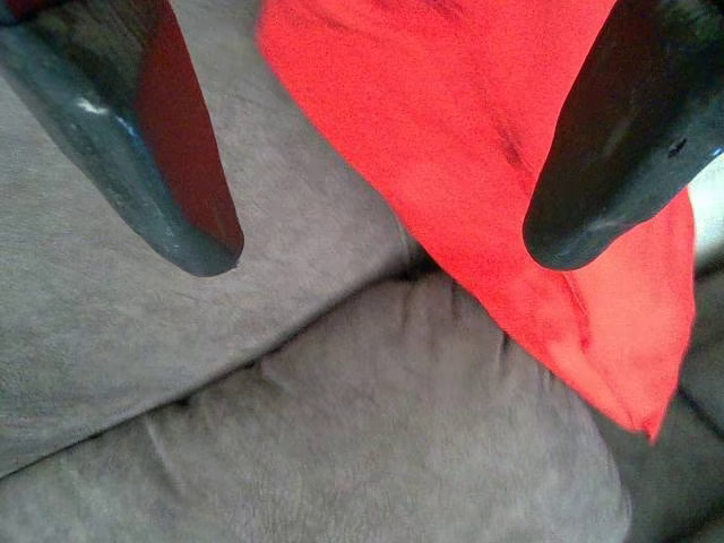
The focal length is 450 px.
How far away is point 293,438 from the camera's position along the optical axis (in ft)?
0.852

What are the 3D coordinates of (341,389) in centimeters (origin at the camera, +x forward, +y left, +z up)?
(25.7, 1.4, -6.8)

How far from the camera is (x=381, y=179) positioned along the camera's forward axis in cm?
18.6

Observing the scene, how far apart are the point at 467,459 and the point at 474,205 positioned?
143 mm

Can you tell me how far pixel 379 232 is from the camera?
275 mm

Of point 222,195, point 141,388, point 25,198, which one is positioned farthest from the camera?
point 141,388

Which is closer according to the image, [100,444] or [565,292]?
[565,292]

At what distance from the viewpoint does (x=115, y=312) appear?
0.791 feet

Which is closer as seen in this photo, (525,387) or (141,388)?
(525,387)

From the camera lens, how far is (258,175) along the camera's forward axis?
0.222 metres

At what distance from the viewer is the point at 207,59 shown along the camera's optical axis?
0.188 m

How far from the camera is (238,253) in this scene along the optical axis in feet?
0.310

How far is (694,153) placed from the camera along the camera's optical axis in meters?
0.060

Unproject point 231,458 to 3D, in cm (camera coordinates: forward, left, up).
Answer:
(27.2, 8.2, -11.4)

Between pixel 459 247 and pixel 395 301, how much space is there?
0.252 ft

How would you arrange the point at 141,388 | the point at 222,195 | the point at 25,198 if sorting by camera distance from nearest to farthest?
the point at 222,195, the point at 25,198, the point at 141,388

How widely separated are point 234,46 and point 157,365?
19.2 cm

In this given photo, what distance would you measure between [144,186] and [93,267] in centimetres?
18.9

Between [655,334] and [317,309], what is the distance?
0.194m

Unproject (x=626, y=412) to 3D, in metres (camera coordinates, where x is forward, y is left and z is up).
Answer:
(0.295, -0.171, -0.093)

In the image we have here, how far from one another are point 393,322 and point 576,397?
120 mm

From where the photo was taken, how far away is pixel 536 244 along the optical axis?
0.096m

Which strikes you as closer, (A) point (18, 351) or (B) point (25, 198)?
(B) point (25, 198)
